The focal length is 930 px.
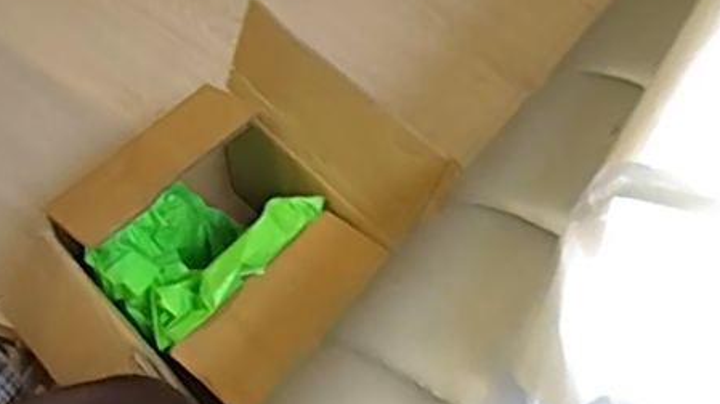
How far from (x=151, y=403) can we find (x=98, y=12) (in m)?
0.988

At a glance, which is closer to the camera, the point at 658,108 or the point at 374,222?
the point at 658,108

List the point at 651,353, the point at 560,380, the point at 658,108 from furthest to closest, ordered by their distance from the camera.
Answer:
the point at 658,108 > the point at 651,353 > the point at 560,380

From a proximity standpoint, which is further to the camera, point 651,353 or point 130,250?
point 130,250

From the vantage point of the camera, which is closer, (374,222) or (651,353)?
(651,353)

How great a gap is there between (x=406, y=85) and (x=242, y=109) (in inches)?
22.08

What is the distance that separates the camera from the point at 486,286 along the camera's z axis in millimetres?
626

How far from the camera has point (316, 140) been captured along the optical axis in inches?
34.50

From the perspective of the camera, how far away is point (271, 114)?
2.949ft

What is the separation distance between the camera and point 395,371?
1.979 feet

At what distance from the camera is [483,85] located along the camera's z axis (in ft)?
4.232

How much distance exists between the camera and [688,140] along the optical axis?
1.918 feet

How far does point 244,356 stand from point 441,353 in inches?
10.86

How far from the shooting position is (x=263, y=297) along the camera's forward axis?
0.852m

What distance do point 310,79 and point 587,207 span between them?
349 mm

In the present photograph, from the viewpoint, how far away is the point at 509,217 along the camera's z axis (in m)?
0.662

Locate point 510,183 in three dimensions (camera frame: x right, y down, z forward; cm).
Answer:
(11.1, -1.4, 69.2)

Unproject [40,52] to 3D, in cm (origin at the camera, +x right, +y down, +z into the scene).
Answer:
(-47.7, -22.5, 136.5)

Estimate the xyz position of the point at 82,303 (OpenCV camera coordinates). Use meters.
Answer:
(-0.259, 0.095, 0.852)

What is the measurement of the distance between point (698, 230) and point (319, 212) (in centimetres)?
42.0

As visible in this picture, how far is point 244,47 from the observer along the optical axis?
34.99 inches

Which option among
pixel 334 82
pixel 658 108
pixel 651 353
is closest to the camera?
pixel 651 353

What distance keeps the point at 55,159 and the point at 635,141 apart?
908 millimetres
